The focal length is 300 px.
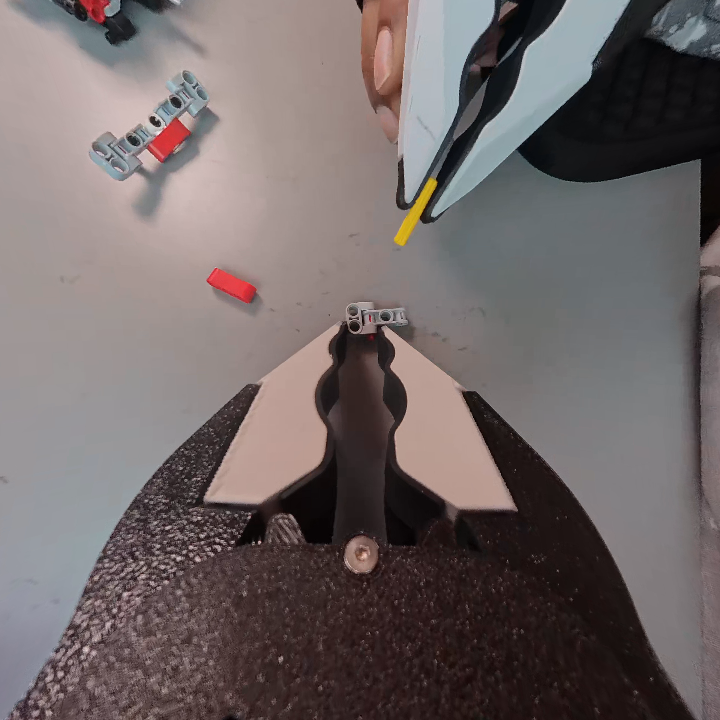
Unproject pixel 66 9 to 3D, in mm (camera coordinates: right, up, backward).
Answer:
(-157, 187, -161)

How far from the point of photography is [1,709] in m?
0.112

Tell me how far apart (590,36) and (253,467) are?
0.511 feet

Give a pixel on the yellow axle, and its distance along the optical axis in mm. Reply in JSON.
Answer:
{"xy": [415, 212], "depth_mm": 105}

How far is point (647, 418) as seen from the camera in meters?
0.159

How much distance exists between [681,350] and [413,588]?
0.215 meters

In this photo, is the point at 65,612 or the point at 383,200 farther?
the point at 383,200

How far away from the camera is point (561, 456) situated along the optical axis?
151mm

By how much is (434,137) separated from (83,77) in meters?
0.215

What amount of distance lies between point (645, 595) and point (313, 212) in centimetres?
25.0

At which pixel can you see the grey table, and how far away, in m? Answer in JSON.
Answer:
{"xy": [272, 233], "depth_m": 0.163}

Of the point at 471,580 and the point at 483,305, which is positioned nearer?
the point at 471,580

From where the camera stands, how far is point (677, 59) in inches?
7.30

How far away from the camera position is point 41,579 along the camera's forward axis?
122mm

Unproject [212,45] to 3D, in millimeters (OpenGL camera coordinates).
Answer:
(-90, 191, -183)

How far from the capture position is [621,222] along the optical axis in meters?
0.183

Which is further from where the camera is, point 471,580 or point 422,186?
point 422,186

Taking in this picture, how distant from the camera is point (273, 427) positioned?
81 millimetres

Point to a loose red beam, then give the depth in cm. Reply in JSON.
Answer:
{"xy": [231, 285], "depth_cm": 14.7}

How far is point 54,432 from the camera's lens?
0.133m
